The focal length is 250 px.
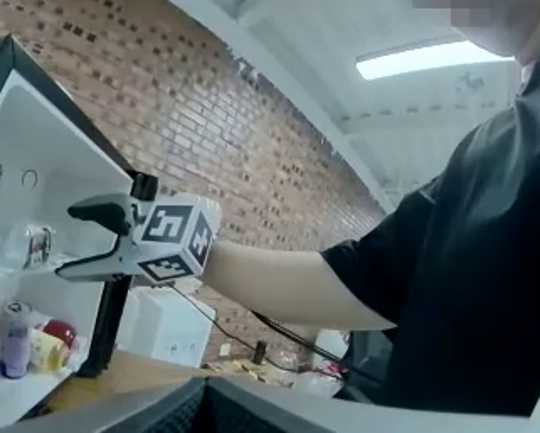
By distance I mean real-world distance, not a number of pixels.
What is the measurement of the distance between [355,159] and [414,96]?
1.03m

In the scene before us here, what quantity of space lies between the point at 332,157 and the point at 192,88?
1.72 metres

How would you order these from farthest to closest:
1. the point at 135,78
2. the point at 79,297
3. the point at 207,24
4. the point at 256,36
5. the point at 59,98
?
the point at 256,36 > the point at 207,24 > the point at 135,78 > the point at 79,297 > the point at 59,98

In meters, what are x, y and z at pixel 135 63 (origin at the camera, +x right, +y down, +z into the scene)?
(-0.663, -0.849, 1.141)

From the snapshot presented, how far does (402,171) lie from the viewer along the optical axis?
365.1 cm

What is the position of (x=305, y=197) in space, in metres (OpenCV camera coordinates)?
(0.326, -0.171, 2.411)

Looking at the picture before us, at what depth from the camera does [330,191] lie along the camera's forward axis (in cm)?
276.3

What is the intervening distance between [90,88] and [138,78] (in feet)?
0.91

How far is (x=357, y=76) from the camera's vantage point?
7.330ft

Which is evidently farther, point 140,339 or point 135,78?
point 135,78

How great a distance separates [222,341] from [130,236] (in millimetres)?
1766

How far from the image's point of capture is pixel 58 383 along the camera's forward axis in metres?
0.29

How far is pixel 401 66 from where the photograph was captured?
1.52 m

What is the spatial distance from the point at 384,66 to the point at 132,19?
1530mm

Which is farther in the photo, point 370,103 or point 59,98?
point 370,103

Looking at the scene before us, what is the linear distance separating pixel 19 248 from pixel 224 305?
1.67 metres

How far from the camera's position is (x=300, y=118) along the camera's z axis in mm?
2269

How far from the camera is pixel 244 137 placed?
1.78 metres

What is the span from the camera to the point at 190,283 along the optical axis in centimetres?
106.5

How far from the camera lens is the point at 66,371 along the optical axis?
32.5cm

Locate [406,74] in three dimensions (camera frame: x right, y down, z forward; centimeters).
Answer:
(120.4, -120.1, 205.9)

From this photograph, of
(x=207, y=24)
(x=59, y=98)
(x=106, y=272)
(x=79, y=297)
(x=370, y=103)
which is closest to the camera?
(x=59, y=98)

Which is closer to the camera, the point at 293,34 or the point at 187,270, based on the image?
the point at 187,270
